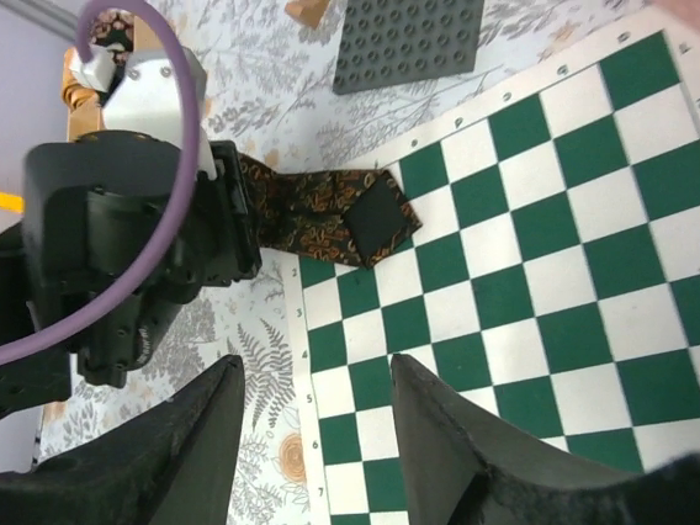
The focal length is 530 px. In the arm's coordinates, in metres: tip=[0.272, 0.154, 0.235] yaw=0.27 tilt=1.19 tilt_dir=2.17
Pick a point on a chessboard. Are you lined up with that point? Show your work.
Chessboard: pixel (592, 290)
Where the gripper would land, going straight down: (558, 389)
Error right in the picture ≈ 0.024 m
Error up in the picture ≈ 0.058 m
Picture right, in the arm's axes = (cos(yaw), sin(yaw)) = (cos(0.27), sin(0.27)) = (0.964, 0.267)
Picture up, in the arm's axes = (-sin(yaw), cos(yaw)) = (-0.267, 0.964)
Move = error right · picture right + error up · picture up = 0.024 · (0.964, 0.267) + 0.058 · (-0.267, 0.964) = (0.008, 0.062) m
Goal = tip + move = (0.272, 0.154) + (0.008, 0.062) = (0.280, 0.216) m
Distance to move = √(0.008² + 0.062²) = 0.063 m
Lined up (within 0.02 m)? 0.063 ≥ 0.02, so no
